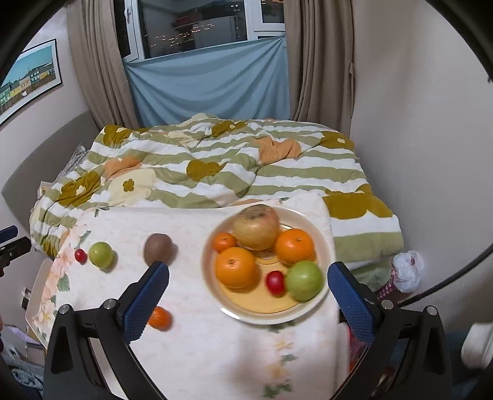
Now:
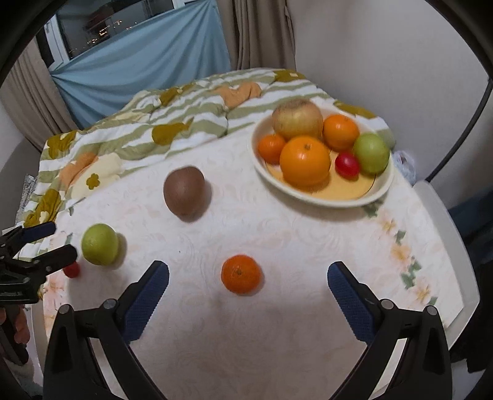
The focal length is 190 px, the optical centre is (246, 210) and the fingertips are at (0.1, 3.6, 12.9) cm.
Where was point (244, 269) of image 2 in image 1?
[156, 316]
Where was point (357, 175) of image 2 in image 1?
[283, 293]
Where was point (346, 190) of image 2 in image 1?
[263, 302]
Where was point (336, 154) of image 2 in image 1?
[277, 267]
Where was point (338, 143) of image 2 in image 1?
[283, 259]
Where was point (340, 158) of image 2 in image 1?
[271, 275]
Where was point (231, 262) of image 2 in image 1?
[155, 308]
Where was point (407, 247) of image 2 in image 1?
[288, 370]
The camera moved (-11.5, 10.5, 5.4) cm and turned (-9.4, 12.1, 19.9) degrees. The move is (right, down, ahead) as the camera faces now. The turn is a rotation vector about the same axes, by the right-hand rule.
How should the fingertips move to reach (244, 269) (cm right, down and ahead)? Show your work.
Match in image 1: (156, 316)
Lens distortion: too large to triangulate
Depth by eye ~ 15.2 cm
Right of the camera ~ -0.2 cm
Down from the camera ~ 5.0 cm
From the fingertips = (right, down, depth) - fingertips = (-0.2, 5.0, 15.2) - (0.1, 3.6, 12.9) = (-0.3, 1.4, 2.3) cm
Would closing now pinch that exact spot? no
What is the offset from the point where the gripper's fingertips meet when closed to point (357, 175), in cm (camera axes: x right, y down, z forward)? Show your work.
Match in image 1: (283, 293)
Lens distortion: too large to triangulate
Depth by eye ~ 21.5 cm
Right of the camera ~ 14.5 cm
Down from the camera ~ -4.5 cm
From the fingertips = (right, down, depth) - fingertips = (14.5, -4.5, 21.5) - (0.1, 3.6, 12.9) = (14.4, -8.1, 8.6) cm
Would closing now pinch that exact spot? no
